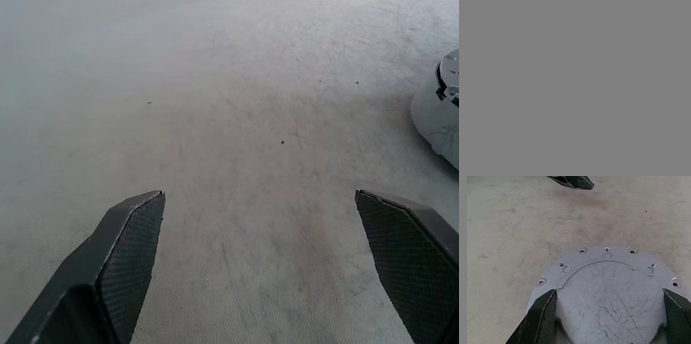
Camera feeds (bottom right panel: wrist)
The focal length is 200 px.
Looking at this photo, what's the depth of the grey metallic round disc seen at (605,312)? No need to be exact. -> Looks like 10 centimeters.
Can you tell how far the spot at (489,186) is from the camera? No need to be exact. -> About 21 centimeters from the camera.
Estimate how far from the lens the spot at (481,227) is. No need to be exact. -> About 18 centimeters.
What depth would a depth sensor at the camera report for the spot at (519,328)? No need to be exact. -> I'd estimate 7 centimeters.
